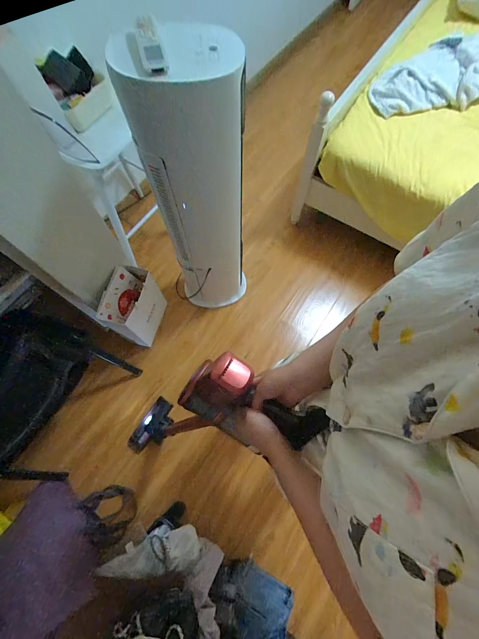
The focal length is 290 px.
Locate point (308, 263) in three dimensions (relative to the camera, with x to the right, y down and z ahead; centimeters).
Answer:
(35.3, -28.3, 145.9)

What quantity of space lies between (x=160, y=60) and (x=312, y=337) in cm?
123.9

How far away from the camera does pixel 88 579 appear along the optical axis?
0.956 m

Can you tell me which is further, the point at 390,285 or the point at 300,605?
the point at 300,605

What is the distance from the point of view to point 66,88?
0.902 meters

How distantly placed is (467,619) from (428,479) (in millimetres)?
64

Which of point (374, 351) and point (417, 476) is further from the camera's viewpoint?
point (374, 351)

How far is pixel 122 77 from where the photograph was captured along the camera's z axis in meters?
0.573

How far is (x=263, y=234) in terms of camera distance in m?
1.536

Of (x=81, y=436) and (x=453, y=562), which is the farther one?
(x=81, y=436)

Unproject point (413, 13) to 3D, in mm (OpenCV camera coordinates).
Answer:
(566, -993, 933)

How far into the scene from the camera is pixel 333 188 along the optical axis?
1172 mm

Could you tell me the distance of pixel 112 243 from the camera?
1138 mm

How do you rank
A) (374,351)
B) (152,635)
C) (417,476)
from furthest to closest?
1. (152,635)
2. (374,351)
3. (417,476)

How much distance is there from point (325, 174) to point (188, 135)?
62.4cm

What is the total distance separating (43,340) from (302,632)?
1508 mm

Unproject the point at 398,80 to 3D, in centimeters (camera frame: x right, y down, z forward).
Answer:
(53.1, -79.7, 95.7)

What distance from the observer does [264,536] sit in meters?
1.179

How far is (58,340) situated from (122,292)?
0.356 m

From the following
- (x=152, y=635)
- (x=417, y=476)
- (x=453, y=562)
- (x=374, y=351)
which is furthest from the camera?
(x=152, y=635)

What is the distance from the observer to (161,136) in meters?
0.724

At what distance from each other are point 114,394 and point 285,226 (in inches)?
45.51

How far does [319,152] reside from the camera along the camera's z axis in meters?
1.064
